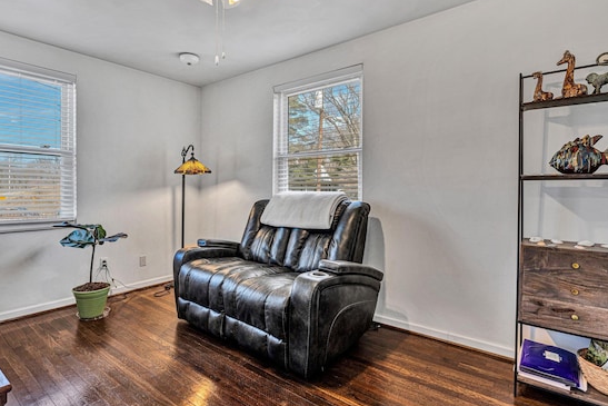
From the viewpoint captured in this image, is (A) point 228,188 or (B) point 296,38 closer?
(B) point 296,38

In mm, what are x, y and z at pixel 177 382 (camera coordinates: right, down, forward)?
(-734, 1032, 1970)

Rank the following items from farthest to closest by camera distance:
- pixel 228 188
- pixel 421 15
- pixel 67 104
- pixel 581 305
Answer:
pixel 228 188, pixel 67 104, pixel 421 15, pixel 581 305

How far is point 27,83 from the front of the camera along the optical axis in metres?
2.91

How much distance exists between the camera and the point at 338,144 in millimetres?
3153

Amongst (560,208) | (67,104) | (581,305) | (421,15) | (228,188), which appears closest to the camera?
(581,305)

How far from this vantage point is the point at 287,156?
3528 millimetres

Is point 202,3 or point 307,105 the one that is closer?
point 202,3

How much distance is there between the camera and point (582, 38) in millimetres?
2046

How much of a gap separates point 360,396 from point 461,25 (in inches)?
99.6

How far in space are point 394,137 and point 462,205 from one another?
2.45ft

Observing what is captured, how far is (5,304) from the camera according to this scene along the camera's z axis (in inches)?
111

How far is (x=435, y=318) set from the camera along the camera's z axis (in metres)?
2.61

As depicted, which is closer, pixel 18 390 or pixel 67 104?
pixel 18 390

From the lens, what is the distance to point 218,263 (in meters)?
2.71

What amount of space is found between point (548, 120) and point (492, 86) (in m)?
0.41

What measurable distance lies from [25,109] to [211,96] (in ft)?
6.27

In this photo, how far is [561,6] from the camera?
2.09 metres

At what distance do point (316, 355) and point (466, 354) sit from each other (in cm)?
113

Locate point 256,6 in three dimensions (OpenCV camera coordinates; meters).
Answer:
(-0.35, -1.43, 2.40)

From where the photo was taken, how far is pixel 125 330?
2655mm

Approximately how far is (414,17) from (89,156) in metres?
3.22

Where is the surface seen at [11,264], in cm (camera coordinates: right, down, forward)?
(-252, 52, 286)
